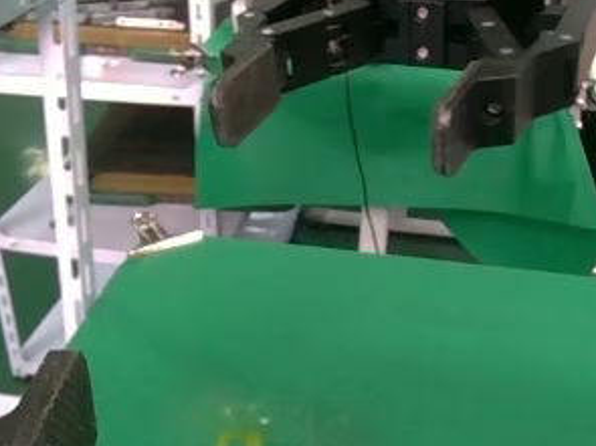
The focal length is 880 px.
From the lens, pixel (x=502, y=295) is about 78.8 centimeters away.
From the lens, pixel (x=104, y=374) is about 65.8 centimeters away.
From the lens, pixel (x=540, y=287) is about 80.1 centimeters away.
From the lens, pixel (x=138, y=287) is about 76.7 centimeters away.
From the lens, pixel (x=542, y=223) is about 144.0 centimeters away.
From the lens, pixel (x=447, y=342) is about 71.9 centimeters away.
